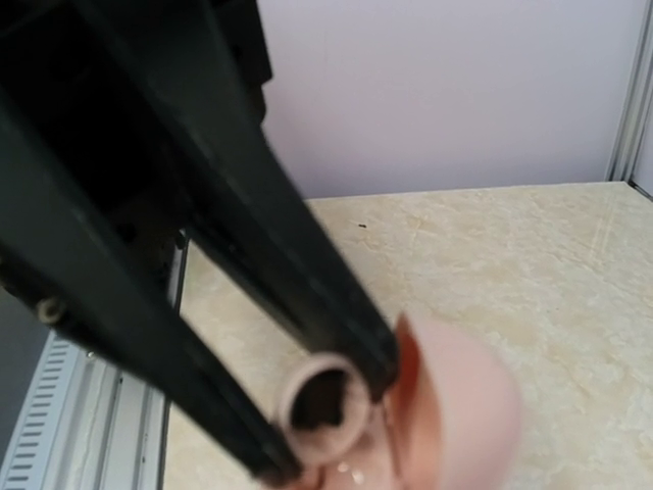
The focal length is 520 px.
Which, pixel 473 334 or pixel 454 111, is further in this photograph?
pixel 454 111

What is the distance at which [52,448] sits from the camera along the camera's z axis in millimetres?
373

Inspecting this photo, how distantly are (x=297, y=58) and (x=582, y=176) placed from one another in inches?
21.34

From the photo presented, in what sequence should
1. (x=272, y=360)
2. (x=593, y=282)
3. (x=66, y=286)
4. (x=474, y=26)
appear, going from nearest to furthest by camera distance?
(x=66, y=286) < (x=272, y=360) < (x=593, y=282) < (x=474, y=26)

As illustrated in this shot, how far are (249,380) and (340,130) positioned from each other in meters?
0.430

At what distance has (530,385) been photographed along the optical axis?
43.6 cm

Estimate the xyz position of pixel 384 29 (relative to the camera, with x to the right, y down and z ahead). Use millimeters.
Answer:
(87, -298, 684)

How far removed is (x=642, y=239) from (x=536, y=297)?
23.9cm

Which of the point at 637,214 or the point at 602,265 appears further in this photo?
the point at 637,214

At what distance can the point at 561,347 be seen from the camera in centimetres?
47.6

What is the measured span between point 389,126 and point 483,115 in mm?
152

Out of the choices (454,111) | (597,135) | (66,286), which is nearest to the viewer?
(66,286)

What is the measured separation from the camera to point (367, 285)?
0.567m

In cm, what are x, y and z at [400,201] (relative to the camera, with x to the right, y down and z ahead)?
(11.3, -6.3, 73.9)

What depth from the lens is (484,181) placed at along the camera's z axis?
0.836 metres

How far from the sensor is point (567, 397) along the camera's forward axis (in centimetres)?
42.1

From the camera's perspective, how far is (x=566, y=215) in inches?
27.69

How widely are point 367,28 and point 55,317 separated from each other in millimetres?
670

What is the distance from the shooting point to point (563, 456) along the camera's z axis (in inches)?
14.54

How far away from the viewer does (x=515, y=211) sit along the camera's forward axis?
714 millimetres

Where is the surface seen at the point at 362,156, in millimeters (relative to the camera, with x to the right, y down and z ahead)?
(63, -134, 782)

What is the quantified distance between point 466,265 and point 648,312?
0.213m

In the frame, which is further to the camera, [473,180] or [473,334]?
[473,180]
